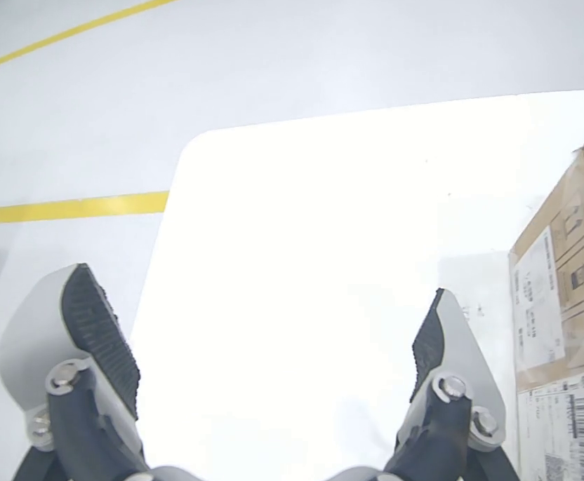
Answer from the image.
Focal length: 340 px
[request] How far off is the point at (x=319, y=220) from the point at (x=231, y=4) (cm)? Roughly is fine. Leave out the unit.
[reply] 185
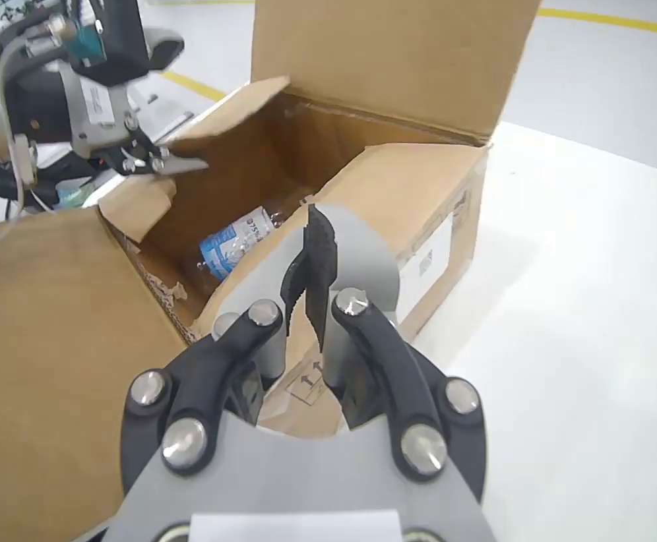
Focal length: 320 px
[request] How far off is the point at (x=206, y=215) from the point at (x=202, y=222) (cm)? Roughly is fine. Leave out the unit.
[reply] 1
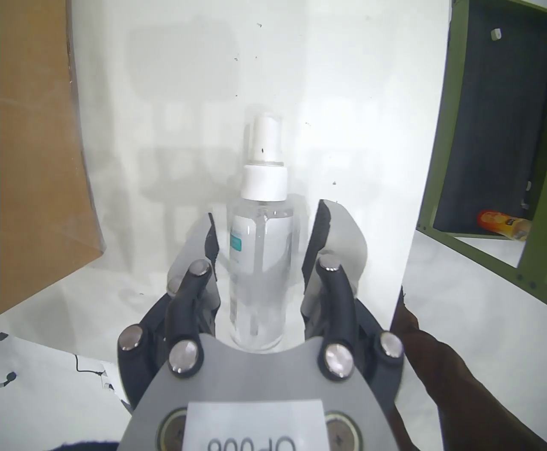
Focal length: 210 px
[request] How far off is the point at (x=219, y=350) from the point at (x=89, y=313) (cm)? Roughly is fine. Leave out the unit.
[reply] 22
